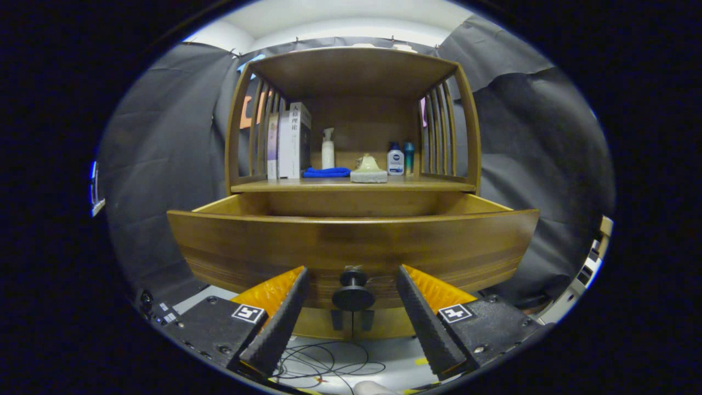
Estimate the distance from the camera to the spot at (300,182).
(1) 40.8 in
(2) 14.8 in
(3) 24.6 in
(2)
Determine whether the spot at (394,154) or the spot at (444,188) is closer to the camera.
(1) the spot at (444,188)
(2) the spot at (394,154)
(1)
which is nearer, the countertop near (351,185) or the spot at (203,205)
(1) the spot at (203,205)
(2) the countertop near (351,185)
(2)
What's the straight distance from the countertop near (351,185) over to the spot at (477,229)?
(1) 8.8 in
(2) 6.0 in
(1)
How far does the camera sit from the spot at (477,229)?
(1) 3.6 in
(2) 10.9 in
(3) 2.1 in
(4) 6.3 in
(4)
Tell me the distance from the viewpoint to the spot at (334,226).
(1) 3.5 in
(2) 6.0 in
(2)
What's the depth to the spot at (469,164)?
(1) 7.2 in
(2) 13.3 in
(3) 2.1 in
(4) 3.9 in
(2)
